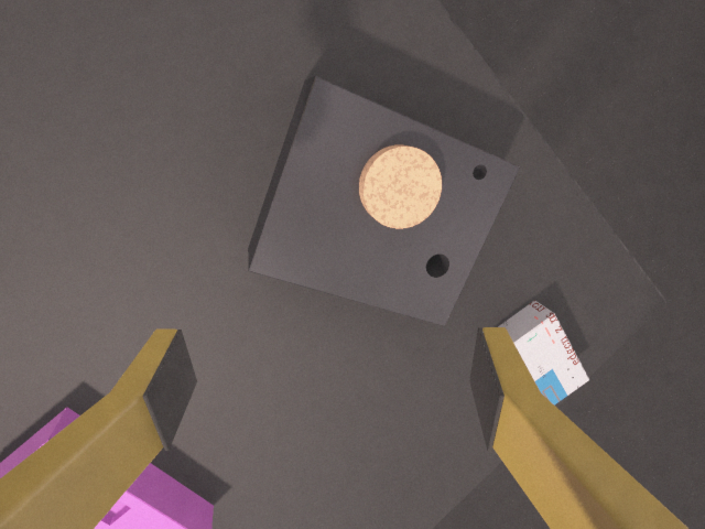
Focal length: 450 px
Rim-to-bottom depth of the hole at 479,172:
0.6 centimetres
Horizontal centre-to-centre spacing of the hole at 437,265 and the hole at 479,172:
4.7 centimetres
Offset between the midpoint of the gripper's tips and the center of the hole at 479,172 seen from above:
9.1 centimetres
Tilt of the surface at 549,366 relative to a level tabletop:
0 degrees
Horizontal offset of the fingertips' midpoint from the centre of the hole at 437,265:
7.0 centimetres
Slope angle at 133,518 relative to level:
0 degrees
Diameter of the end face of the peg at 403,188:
3.5 centimetres
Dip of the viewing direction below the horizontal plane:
67 degrees
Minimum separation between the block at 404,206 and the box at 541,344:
5.2 centimetres
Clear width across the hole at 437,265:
1.2 centimetres
